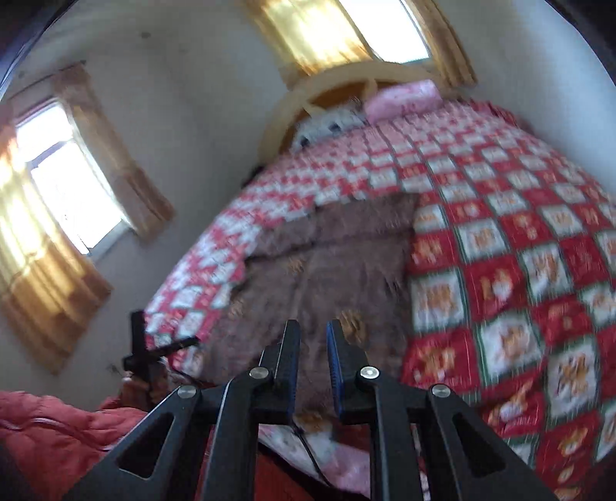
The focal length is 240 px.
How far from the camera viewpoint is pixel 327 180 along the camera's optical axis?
0.87m

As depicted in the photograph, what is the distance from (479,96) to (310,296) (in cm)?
212.8

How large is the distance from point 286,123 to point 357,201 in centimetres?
168.9

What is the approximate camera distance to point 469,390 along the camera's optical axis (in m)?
0.19

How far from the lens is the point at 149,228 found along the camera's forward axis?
1.44 meters

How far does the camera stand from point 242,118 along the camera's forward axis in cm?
192.9

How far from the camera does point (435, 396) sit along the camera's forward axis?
6.1 centimetres

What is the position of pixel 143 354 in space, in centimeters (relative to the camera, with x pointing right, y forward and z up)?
(-29.6, 32.0, -15.8)

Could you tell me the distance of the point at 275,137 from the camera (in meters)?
1.96

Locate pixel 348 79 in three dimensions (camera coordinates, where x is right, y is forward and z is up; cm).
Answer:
(30.6, 144.7, 147.5)

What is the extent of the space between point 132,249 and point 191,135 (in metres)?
1.34

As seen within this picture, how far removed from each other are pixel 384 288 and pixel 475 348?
0.561ft

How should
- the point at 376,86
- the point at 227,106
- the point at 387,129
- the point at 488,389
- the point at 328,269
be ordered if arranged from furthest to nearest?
1. the point at 227,106
2. the point at 376,86
3. the point at 387,129
4. the point at 328,269
5. the point at 488,389

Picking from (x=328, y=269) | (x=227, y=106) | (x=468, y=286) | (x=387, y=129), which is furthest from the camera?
(x=227, y=106)

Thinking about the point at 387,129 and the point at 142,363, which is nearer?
the point at 142,363

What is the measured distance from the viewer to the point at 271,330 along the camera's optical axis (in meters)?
0.41

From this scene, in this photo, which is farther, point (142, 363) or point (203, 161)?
point (203, 161)

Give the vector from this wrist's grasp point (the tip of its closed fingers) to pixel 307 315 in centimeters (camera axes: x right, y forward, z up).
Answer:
(-0.6, 26.8, -5.0)

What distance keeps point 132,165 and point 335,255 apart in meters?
1.81

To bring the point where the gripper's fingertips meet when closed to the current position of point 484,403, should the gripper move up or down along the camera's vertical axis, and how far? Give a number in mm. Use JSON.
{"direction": "down", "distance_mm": 112}

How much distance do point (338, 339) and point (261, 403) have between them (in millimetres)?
48

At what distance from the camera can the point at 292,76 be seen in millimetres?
1536

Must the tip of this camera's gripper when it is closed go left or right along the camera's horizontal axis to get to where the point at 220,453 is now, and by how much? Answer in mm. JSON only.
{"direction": "left", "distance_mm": 23}

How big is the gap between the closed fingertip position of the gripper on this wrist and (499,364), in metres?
0.23

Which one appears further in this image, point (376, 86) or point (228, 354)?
point (376, 86)

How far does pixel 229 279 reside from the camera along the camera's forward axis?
636 mm

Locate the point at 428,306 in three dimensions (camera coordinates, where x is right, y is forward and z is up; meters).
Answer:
(0.166, 0.299, -0.059)
